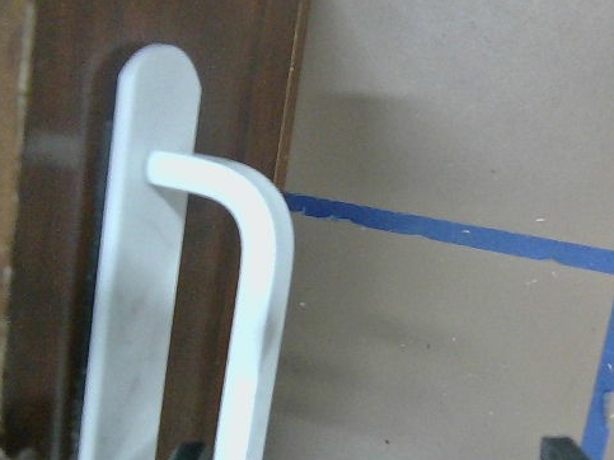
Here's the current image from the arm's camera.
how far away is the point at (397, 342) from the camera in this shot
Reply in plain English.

The point at (397, 342) is at a depth of 272 millimeters.

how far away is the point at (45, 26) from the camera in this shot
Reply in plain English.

The point at (45, 26) is at a depth of 120 millimeters.

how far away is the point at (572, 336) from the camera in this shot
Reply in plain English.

The point at (572, 336) is at a depth of 245 millimeters.

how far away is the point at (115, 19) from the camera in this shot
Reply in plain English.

The point at (115, 19) is at a depth of 141 millimeters.

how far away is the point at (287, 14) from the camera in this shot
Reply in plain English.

The point at (287, 14) is at a depth of 253 millimeters.

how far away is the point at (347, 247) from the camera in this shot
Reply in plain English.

The point at (347, 247) is at a depth of 277 millimeters.

